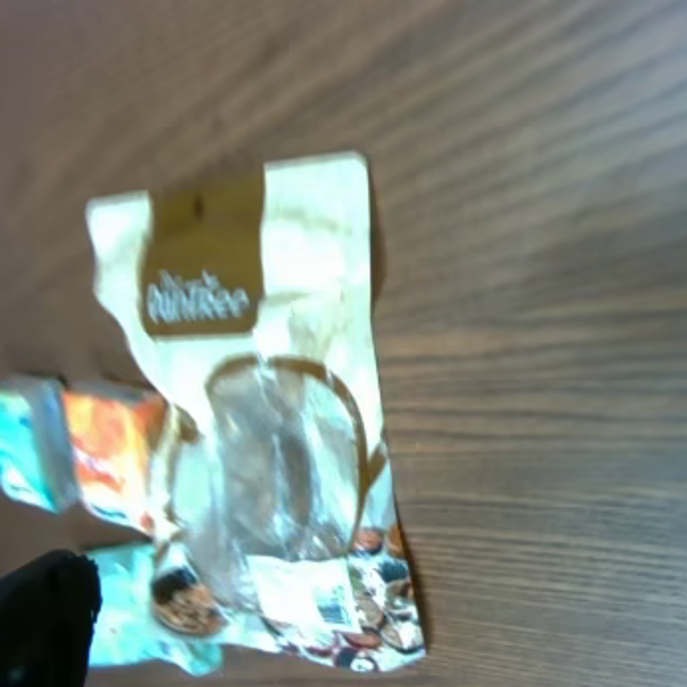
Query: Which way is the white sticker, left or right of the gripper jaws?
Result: Left, no doubt.
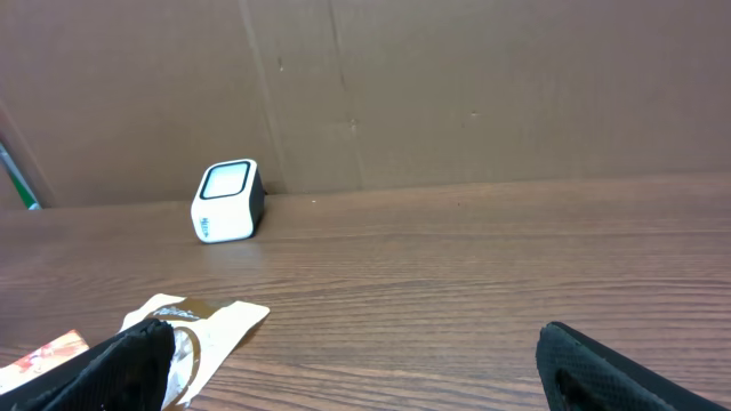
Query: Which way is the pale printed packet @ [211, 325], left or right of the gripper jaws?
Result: Left, no doubt.
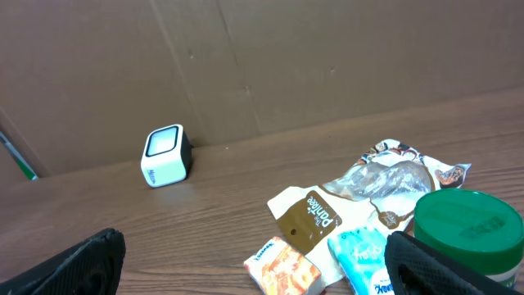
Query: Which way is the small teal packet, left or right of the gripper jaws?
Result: Right, no doubt.
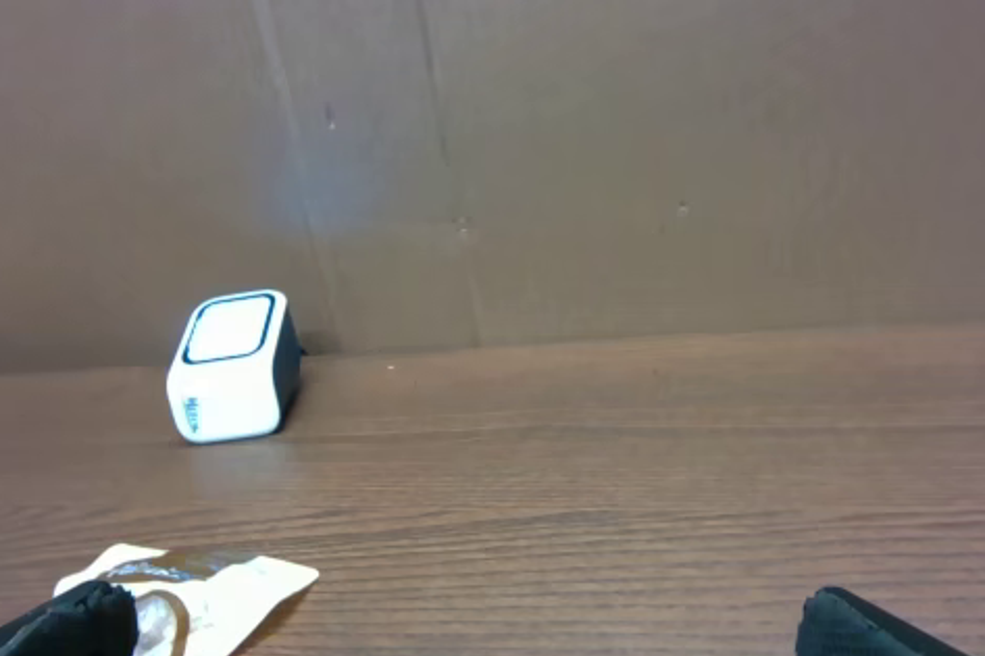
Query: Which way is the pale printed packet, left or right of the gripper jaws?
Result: Left, no doubt.
